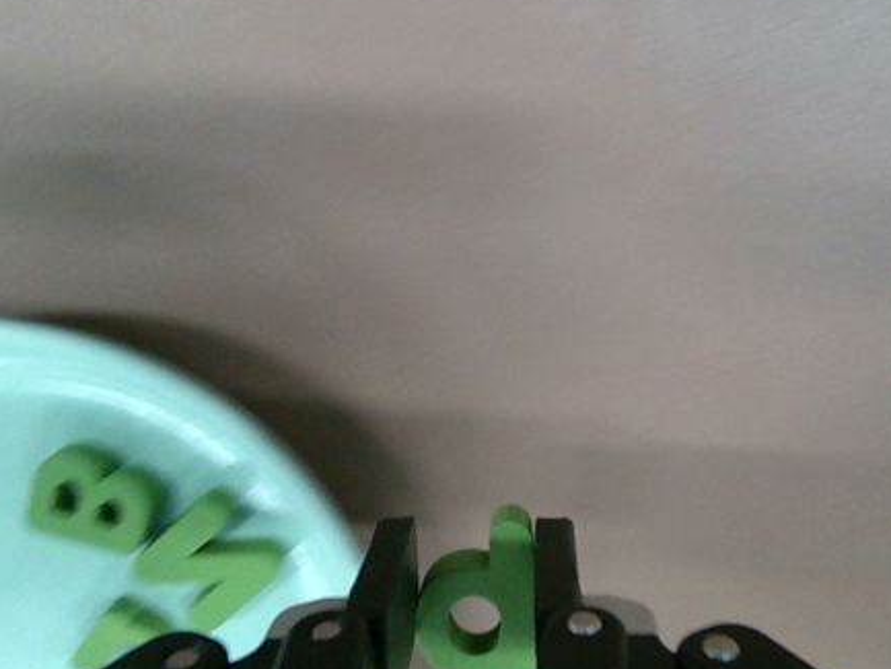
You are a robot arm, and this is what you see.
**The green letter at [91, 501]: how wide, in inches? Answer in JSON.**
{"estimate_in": 1.3}

